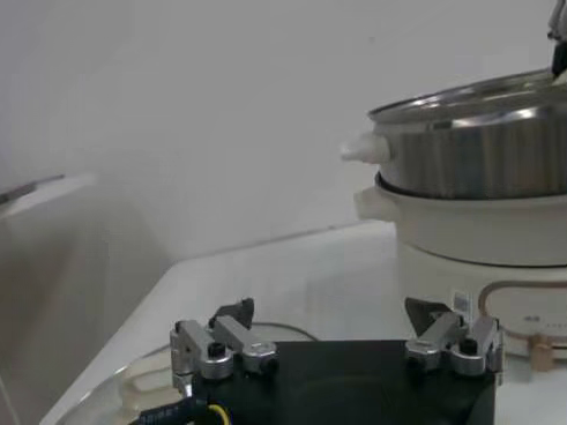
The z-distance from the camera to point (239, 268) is 66.7 cm.
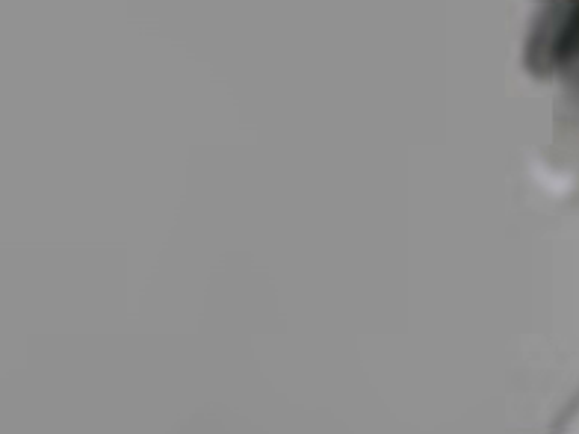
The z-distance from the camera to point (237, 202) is 72.4 cm.
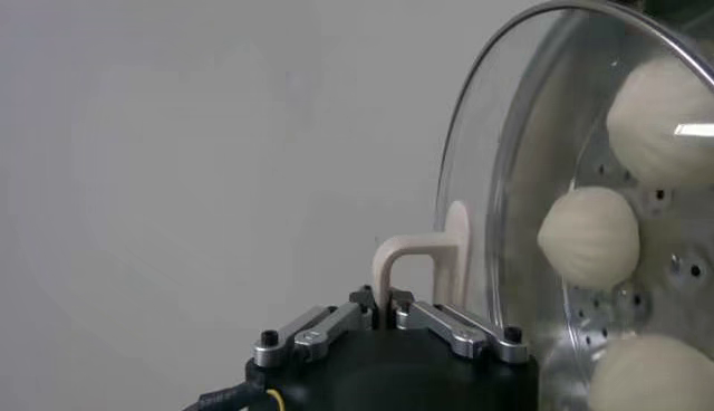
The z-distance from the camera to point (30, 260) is 57.3 cm.
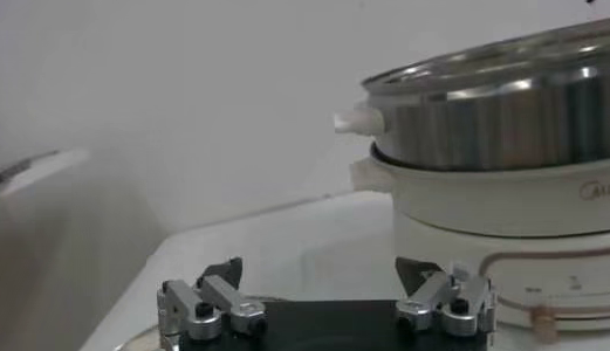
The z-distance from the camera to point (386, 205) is 64.8 cm.
